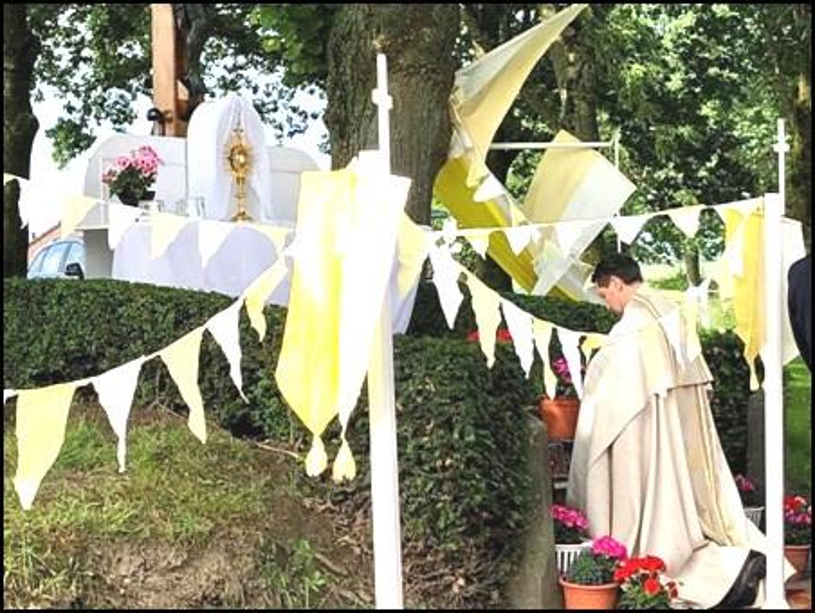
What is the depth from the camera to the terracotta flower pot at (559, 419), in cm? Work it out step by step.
Edges: (559, 396), (559, 441)
Real size parallel to the image plane ≈ 27.7 cm
Size in the image = 441 − 396 = 45 px
Focal length ≈ 1300 px
Depth = focal length × real size ÷ size in the image = 1300 × 27.7 ÷ 45 = 800.2 cm
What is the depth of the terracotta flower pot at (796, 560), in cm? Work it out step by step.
Edges: (797, 544), (797, 574)
Real size parallel to the image plane ≈ 16.4 cm
Size in the image = 574 − 544 = 30 px
Depth = focal length × real size ÷ size in the image = 1300 × 16.4 ÷ 30 = 710.7 cm
